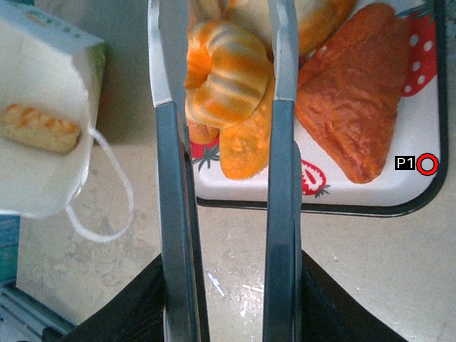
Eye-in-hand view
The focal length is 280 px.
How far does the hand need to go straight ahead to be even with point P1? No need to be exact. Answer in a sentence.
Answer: The forward offset of point P1 from the gripper's fingertips along the approach axis is 0.12 metres.
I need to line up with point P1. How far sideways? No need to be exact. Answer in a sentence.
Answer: Taken left-right from the claw, point P1 is located 0.15 metres to the right.
